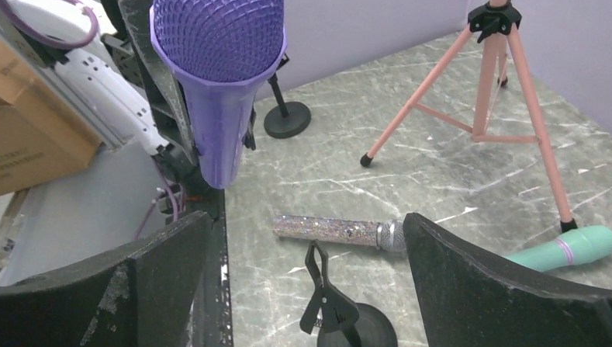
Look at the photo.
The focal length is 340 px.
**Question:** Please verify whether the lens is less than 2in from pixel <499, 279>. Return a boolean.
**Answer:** False

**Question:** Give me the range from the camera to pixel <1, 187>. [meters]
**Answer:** Around 0.90m.

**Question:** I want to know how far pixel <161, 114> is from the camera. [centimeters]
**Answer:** Around 27cm.

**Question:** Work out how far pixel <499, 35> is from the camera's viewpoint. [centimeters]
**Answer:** Around 43cm.

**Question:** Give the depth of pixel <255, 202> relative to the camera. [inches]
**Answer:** Around 27in.

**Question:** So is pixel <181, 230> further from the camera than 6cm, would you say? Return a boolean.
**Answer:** True

